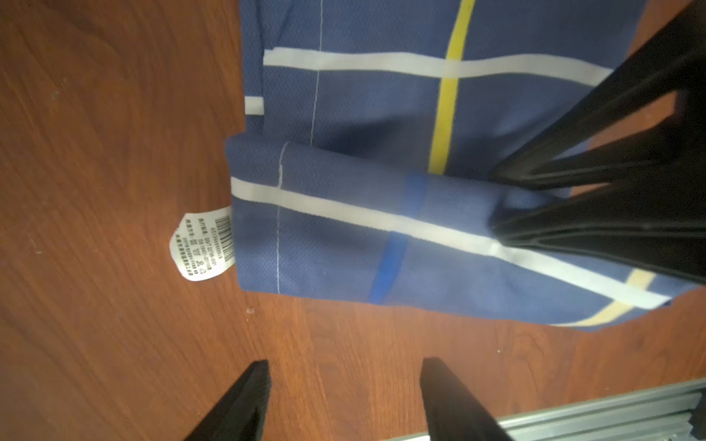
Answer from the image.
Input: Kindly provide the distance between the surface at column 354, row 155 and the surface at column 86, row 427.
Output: ~0.310 meters.
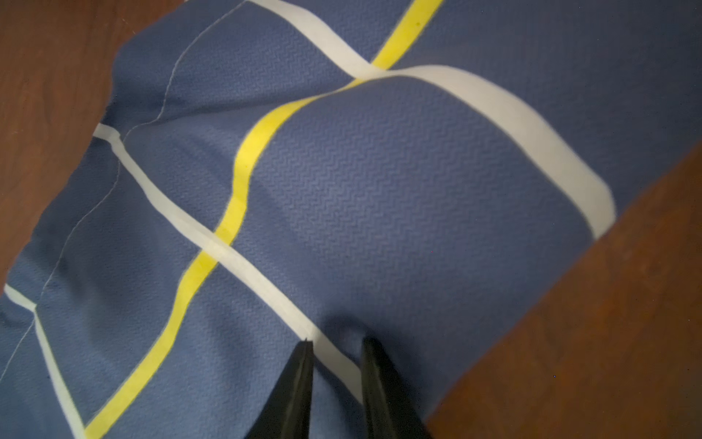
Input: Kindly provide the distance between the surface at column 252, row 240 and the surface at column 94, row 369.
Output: ~0.109 meters.
